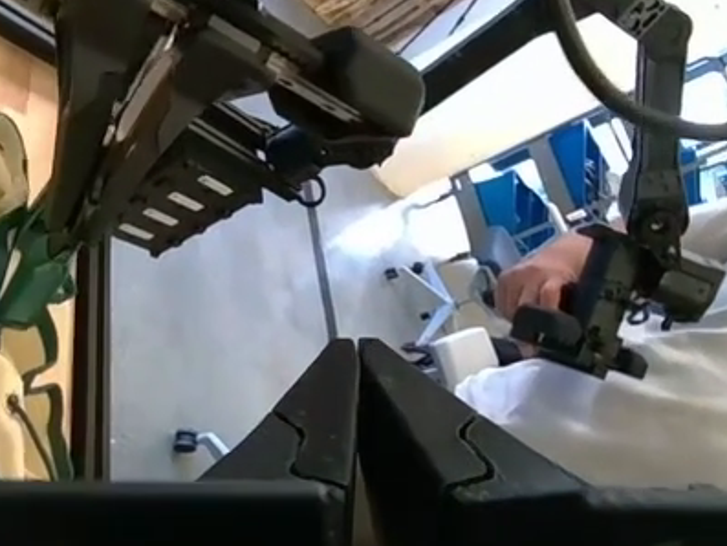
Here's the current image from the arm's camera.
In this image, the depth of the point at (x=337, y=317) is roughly 2.5 m.
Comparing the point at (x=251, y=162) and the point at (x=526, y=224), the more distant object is the point at (x=526, y=224).
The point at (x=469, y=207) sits 3.7 m from the camera.
